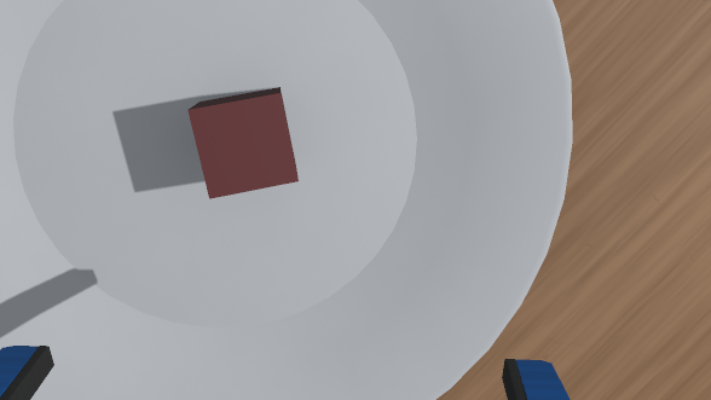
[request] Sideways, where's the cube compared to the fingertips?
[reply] left 23 millimetres
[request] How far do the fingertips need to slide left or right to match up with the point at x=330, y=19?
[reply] right 3 millimetres
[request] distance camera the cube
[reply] 188 millimetres
